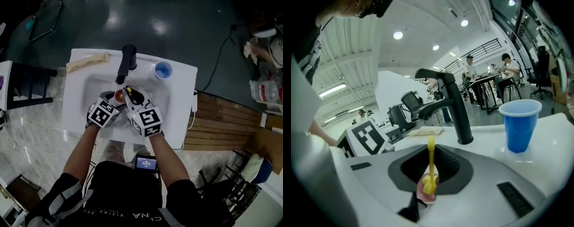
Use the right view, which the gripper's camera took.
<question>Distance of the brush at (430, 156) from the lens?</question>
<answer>0.09 meters</answer>
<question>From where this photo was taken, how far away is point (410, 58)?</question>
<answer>5.08 meters</answer>
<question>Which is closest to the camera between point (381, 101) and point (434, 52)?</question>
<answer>Point (381, 101)</answer>
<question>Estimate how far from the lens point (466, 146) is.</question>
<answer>0.15 meters</answer>
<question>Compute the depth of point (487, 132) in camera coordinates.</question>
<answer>0.14 meters</answer>
